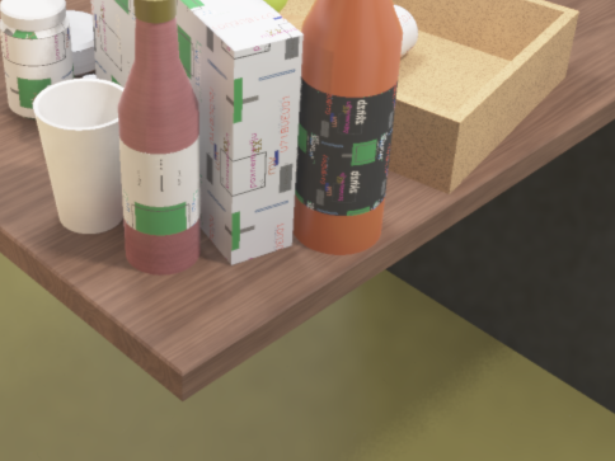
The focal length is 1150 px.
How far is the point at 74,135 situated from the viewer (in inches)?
34.38

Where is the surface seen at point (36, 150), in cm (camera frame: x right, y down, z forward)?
(-24.5, -7.2, 103.7)

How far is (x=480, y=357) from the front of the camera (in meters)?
2.13

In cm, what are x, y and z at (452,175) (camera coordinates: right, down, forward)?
(12.7, -4.8, 100.5)

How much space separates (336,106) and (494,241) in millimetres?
1259

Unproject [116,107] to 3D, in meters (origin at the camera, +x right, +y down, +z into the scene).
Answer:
(-0.155, -0.100, 0.931)

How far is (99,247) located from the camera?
3.059ft

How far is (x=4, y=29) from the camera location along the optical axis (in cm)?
102.6

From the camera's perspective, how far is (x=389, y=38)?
0.83m

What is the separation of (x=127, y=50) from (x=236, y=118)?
0.20 meters

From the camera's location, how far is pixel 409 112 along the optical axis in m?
0.99

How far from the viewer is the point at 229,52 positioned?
811 millimetres

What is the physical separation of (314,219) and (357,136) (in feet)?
0.29

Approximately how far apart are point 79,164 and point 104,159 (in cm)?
2.0

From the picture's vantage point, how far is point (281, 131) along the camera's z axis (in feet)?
2.85

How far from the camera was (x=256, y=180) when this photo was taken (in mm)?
884
